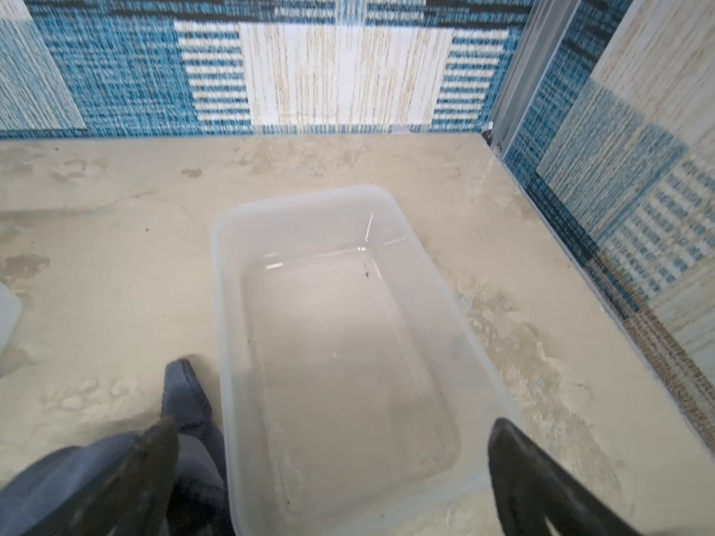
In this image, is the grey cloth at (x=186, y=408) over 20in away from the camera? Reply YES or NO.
NO.

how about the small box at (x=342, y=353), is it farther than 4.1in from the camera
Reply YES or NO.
YES.

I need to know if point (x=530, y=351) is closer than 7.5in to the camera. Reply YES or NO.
NO.

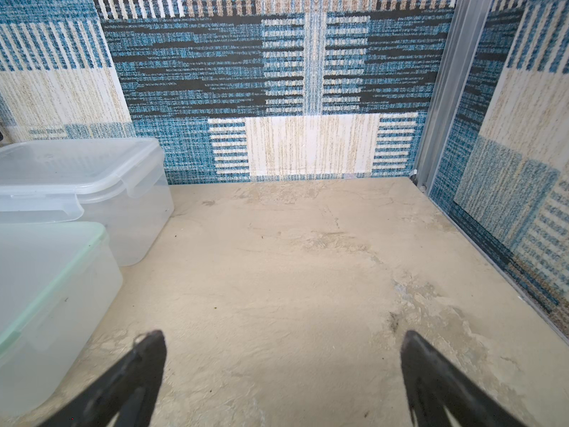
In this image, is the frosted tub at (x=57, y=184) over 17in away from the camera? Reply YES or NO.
NO.

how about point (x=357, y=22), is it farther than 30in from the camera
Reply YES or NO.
NO.

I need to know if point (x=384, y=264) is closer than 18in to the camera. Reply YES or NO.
YES.

